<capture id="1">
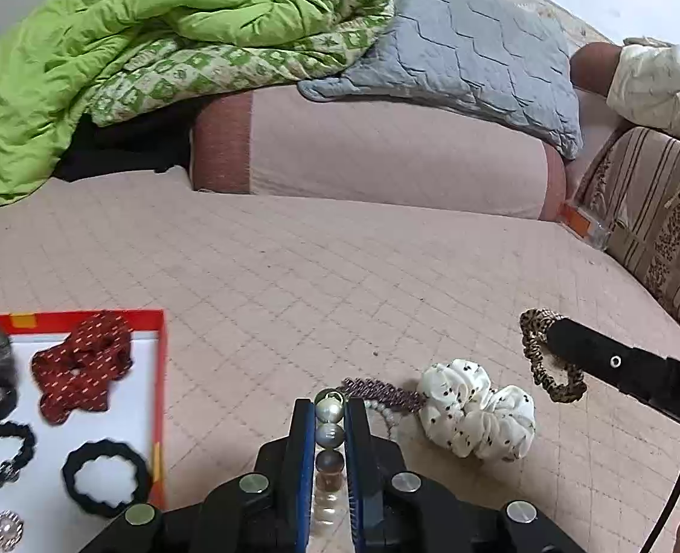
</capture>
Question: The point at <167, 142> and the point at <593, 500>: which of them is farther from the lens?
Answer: The point at <167, 142>

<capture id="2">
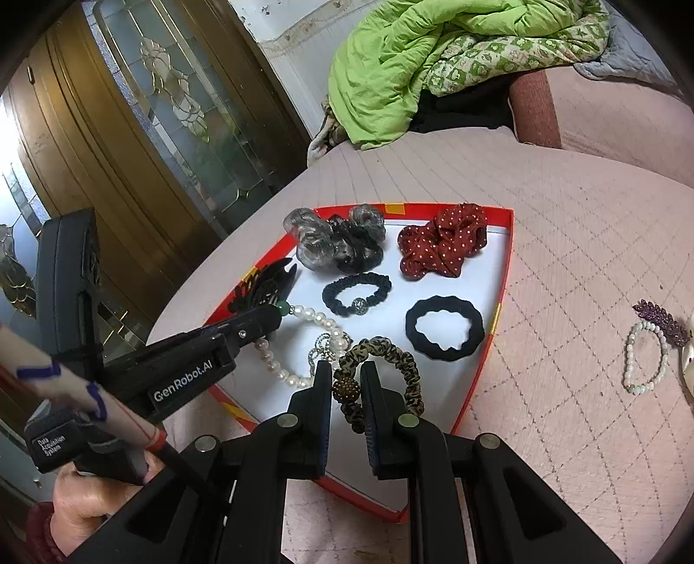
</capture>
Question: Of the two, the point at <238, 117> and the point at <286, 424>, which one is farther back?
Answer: The point at <238, 117>

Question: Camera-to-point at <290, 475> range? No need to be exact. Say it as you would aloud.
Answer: Seven centimetres

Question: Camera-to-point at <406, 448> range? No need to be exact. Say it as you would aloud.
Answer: Seven centimetres

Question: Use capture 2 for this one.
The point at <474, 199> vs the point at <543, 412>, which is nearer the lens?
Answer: The point at <543, 412>

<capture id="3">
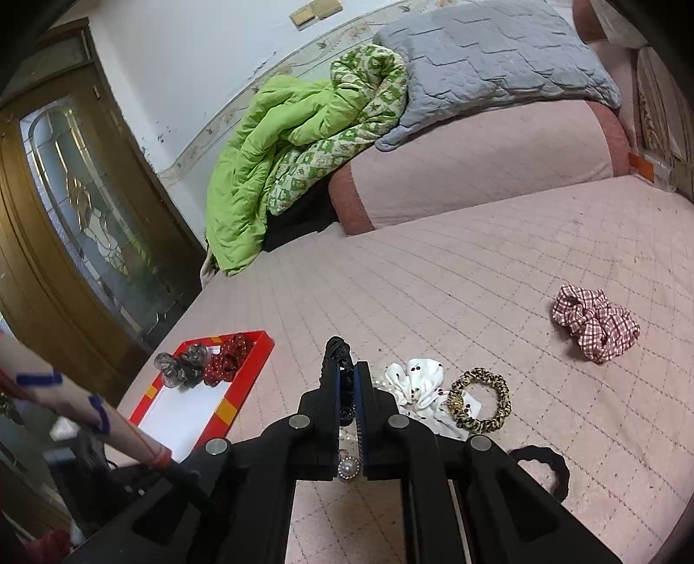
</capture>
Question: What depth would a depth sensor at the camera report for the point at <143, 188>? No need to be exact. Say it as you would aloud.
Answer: Ninety-four centimetres

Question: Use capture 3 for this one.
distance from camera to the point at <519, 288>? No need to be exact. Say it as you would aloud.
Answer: Twenty-six centimetres

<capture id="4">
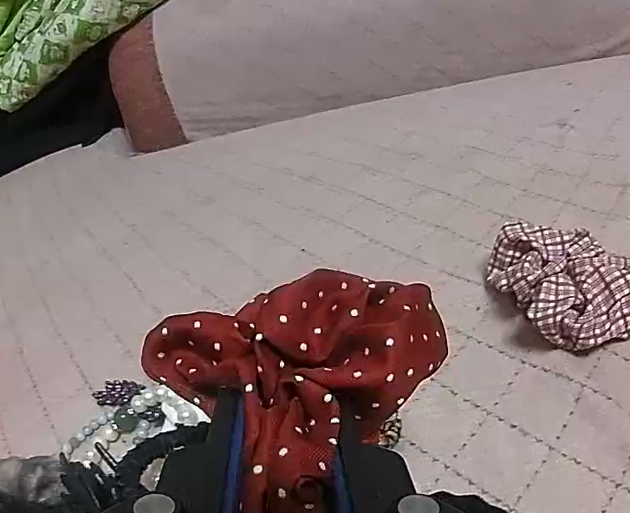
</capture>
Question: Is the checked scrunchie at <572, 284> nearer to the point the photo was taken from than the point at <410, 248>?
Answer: Yes

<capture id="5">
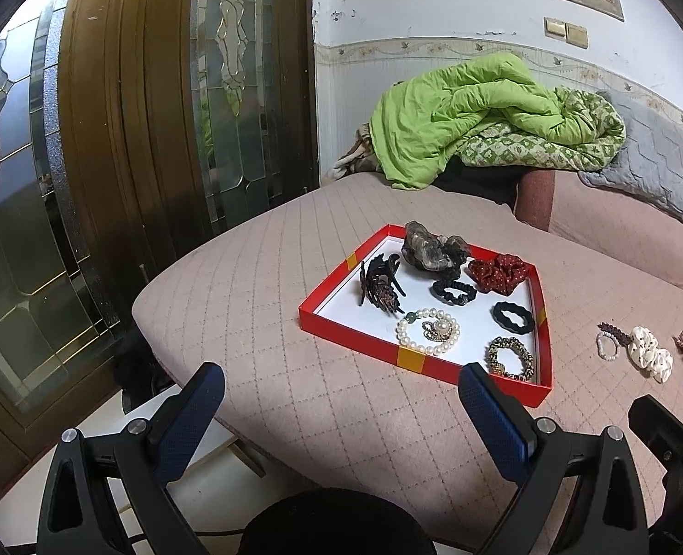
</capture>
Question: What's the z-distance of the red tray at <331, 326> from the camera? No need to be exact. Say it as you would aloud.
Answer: Twenty-eight centimetres

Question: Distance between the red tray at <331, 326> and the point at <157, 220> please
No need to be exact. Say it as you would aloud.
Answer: Seventy-two centimetres

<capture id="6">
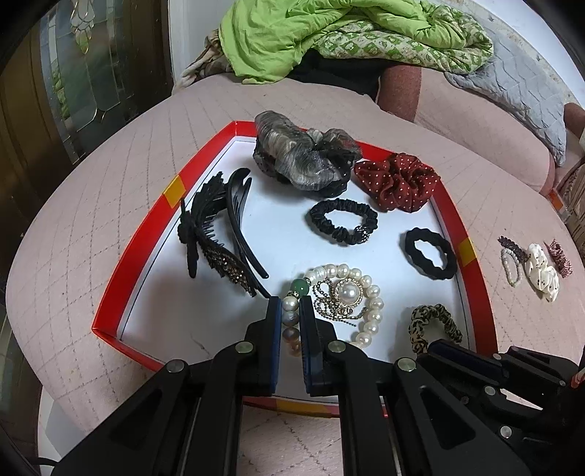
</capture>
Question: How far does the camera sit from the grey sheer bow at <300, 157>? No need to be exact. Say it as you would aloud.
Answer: Sixteen centimetres

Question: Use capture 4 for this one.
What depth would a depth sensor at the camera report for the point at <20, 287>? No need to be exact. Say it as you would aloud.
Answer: Forty-four centimetres

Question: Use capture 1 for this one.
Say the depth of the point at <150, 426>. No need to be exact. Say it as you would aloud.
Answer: Twenty-one centimetres

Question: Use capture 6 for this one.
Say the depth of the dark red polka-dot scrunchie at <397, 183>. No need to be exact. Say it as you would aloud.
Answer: Nineteen centimetres

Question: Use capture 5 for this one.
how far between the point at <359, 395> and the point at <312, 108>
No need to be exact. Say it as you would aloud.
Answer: One hundred nineteen centimetres

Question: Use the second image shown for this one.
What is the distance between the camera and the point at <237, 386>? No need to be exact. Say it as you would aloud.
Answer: Twenty-three centimetres

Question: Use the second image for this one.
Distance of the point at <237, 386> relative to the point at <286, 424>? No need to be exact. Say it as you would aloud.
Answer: Eighteen centimetres

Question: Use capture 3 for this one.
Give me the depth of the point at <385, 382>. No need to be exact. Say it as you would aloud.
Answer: Twenty-three centimetres

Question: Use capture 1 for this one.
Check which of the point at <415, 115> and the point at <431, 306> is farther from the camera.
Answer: The point at <415, 115>

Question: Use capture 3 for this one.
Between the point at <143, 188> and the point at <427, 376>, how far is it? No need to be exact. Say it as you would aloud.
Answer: One hundred forty-one centimetres

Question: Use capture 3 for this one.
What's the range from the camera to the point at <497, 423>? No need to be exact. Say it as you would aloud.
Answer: Sixteen centimetres

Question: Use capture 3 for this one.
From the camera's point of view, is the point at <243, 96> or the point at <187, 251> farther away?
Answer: The point at <187, 251>

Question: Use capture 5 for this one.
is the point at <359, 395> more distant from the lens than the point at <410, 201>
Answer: No

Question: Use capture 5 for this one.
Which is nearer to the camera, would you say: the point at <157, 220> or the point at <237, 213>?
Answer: The point at <157, 220>

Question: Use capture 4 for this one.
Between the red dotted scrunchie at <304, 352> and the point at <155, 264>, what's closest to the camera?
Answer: The red dotted scrunchie at <304, 352>

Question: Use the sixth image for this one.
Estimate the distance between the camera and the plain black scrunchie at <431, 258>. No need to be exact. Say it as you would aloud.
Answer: Eighteen centimetres

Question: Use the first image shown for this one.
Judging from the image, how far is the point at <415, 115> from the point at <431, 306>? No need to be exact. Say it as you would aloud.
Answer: Forty-one centimetres

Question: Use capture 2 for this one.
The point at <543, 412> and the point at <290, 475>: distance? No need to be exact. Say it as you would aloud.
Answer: Fifteen centimetres

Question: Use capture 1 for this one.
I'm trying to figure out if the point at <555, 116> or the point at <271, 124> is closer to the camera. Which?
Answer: The point at <271, 124>

